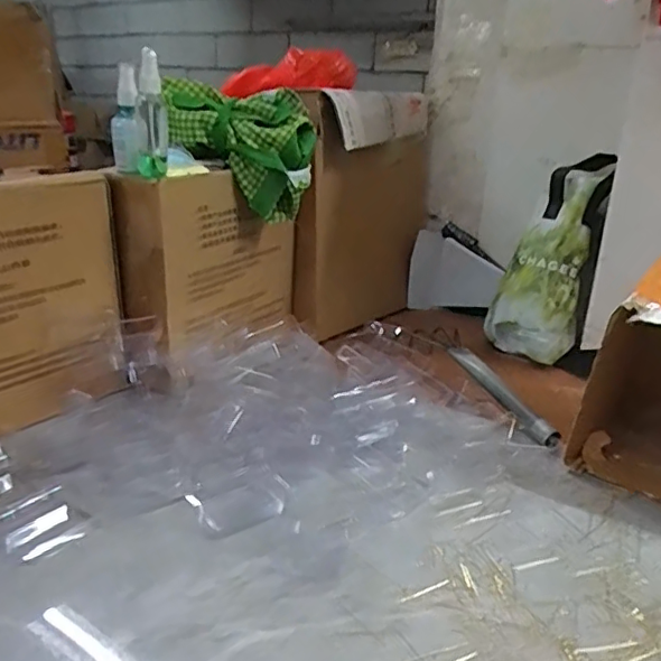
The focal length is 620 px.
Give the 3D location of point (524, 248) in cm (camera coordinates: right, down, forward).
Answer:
(30.7, -13.0, 98.7)

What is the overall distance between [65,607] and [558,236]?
0.806m

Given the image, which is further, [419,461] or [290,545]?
[419,461]

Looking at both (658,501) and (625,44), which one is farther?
(625,44)

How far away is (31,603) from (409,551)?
12.38 inches

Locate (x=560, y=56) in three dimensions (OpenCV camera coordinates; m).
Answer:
(0.373, -0.444, 1.011)

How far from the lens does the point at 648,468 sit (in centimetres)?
67.7

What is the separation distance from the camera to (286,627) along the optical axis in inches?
18.60

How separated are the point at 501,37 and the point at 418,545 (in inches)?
34.53

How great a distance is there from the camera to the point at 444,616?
487 mm

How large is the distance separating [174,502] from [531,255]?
650 mm

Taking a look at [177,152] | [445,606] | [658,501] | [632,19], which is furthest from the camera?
[632,19]

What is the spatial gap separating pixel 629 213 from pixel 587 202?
7.3 centimetres

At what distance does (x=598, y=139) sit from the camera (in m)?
1.022

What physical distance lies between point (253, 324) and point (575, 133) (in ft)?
2.029

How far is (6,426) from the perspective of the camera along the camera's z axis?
71.3 cm

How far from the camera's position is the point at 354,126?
2.957ft

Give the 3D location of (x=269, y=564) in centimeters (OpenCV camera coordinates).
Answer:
(-5.3, 20.1, 53.8)

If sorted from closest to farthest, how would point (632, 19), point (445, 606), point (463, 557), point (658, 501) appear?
point (445, 606) → point (463, 557) → point (658, 501) → point (632, 19)

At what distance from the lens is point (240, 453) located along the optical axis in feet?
2.226

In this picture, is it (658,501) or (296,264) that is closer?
(658,501)

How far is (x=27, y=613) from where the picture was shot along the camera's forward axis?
48.3 centimetres

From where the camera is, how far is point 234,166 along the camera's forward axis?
825mm
